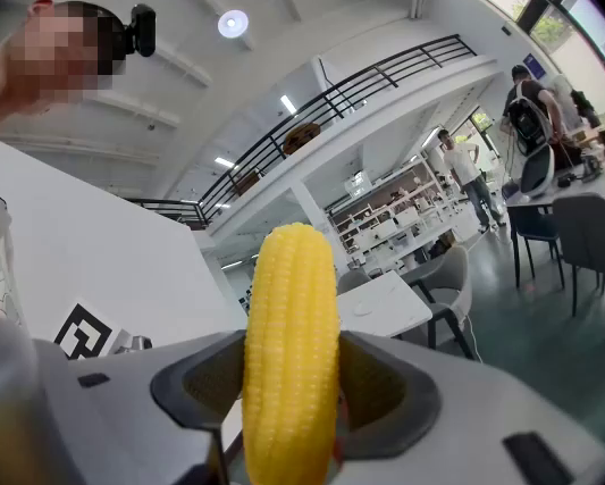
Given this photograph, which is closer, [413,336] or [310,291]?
[310,291]

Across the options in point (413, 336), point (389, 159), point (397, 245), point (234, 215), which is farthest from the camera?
point (389, 159)

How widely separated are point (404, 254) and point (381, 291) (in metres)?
2.12

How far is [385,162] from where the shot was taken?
4690 mm

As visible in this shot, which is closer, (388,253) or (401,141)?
(388,253)

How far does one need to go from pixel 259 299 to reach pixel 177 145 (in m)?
5.92

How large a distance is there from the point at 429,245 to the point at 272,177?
119.66 inches

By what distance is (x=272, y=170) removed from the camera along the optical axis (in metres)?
3.02

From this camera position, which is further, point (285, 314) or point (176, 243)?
point (176, 243)

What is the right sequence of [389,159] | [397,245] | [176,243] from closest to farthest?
[176,243], [397,245], [389,159]

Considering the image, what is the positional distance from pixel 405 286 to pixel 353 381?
0.93m

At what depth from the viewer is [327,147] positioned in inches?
107.28

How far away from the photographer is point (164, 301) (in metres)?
0.96

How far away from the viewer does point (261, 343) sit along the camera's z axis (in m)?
0.09

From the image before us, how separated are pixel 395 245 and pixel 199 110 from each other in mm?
5517

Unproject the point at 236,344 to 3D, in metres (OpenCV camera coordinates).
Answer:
(-0.039, 0.062, 0.090)

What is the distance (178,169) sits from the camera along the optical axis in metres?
4.19

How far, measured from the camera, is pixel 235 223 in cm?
353.1

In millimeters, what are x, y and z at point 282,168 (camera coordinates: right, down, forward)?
(-355, -1335, 2962)

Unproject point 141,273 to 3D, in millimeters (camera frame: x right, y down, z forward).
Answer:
(-1131, 206, 909)

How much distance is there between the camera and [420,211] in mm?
2613

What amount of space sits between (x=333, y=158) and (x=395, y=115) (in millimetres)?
1298

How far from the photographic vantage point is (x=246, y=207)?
11.085ft
